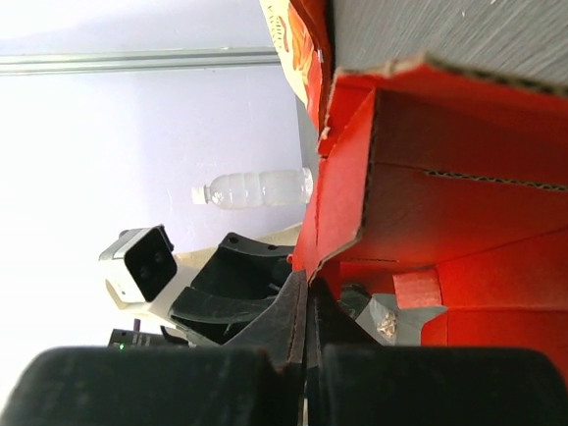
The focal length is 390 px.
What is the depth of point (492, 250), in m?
0.149
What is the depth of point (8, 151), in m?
0.801
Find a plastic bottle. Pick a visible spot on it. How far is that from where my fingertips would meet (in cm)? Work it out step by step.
Where the fingertips would meet: pixel (308, 281), depth ≈ 14.9 cm
Plastic bottle: pixel (280, 186), depth ≈ 66.5 cm
Forward = object depth - fingertip depth = 66.5 - 14.9 = 51.6 cm
Right of the fingertips ≈ -5.8 cm
Down from the fingertips ≈ -10.1 cm
Straight-line distance = sqrt(forward^2 + right^2 + down^2) = sqrt(51.6^2 + (-5.8)^2 + (-10.1)^2) = 52.9 cm
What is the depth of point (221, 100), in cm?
86.0
